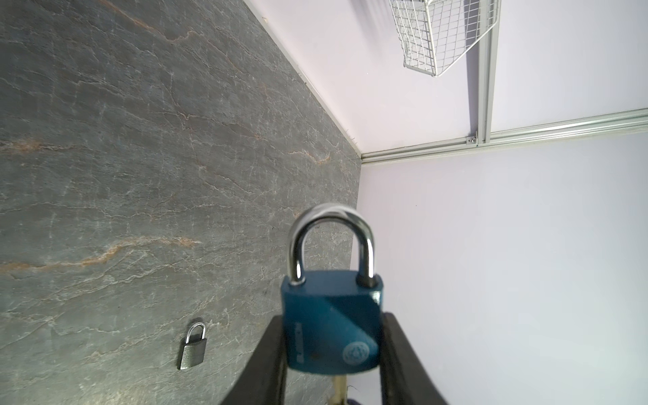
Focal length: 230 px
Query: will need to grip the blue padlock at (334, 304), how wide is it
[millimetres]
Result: 36
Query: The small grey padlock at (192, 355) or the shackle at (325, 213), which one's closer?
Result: shackle
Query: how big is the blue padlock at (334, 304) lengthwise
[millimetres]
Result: 58
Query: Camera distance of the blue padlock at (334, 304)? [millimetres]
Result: 79
